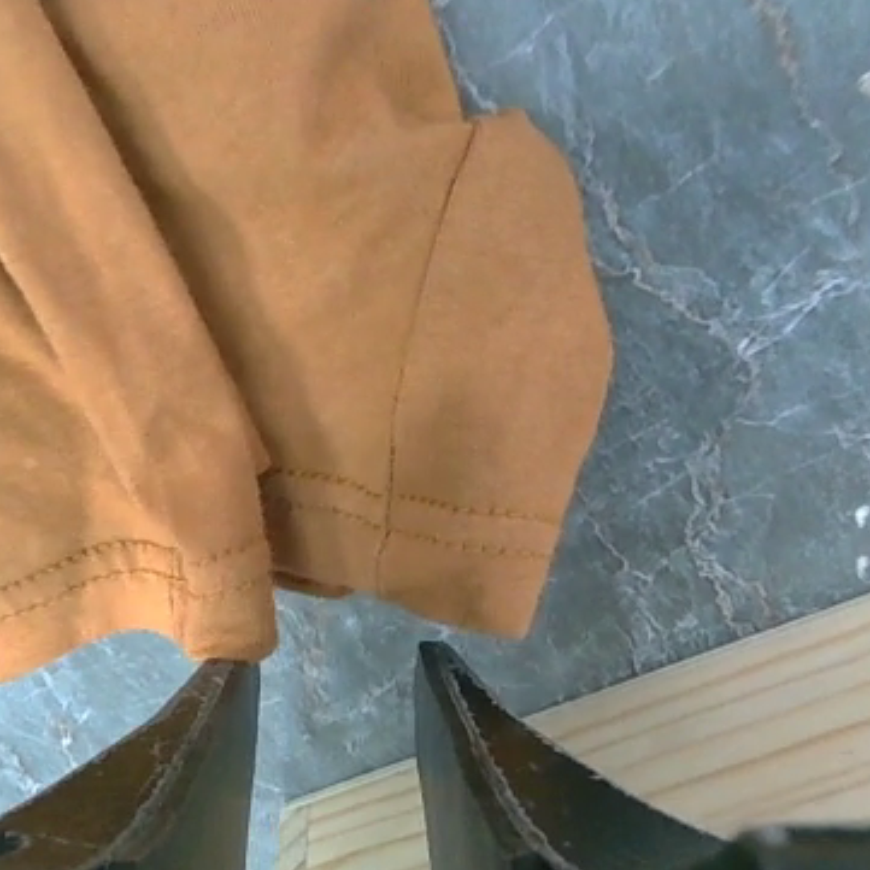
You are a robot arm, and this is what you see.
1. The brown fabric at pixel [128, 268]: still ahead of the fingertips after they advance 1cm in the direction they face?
Yep.
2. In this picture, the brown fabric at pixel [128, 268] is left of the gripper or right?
left
